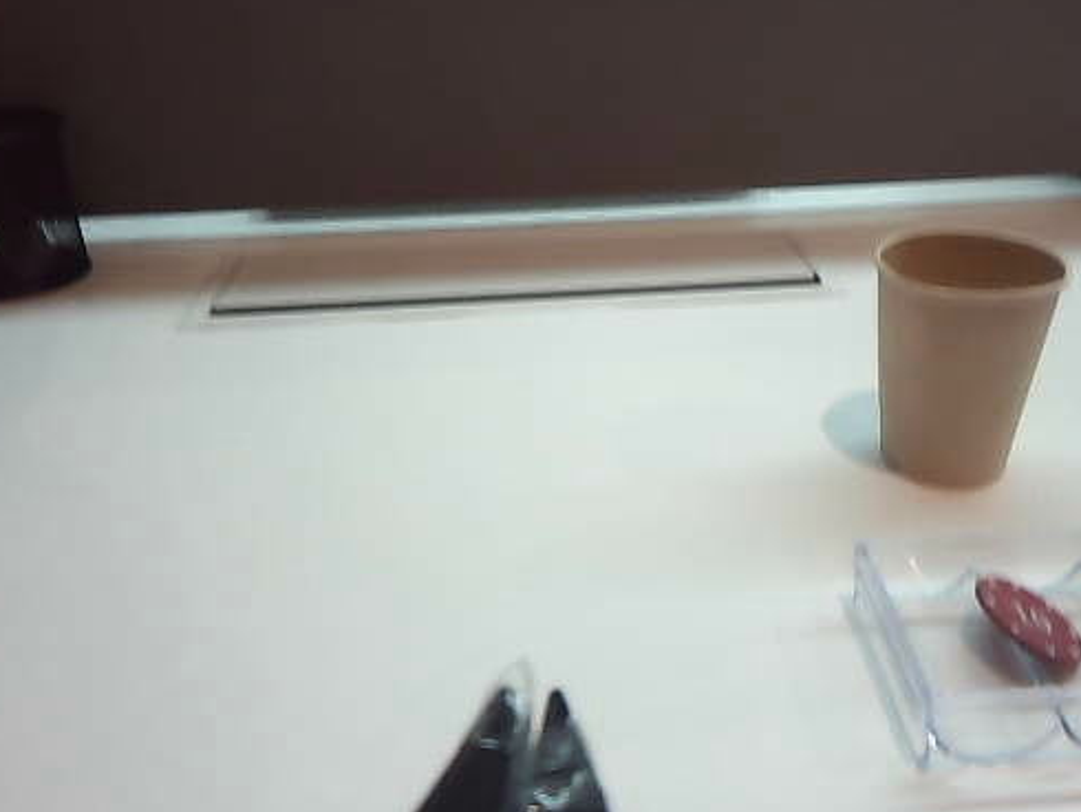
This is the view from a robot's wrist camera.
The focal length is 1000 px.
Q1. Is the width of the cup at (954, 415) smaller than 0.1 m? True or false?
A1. True.

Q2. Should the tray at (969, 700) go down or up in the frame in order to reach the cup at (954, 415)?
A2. Up.

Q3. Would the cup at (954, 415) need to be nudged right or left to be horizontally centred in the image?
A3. Left.

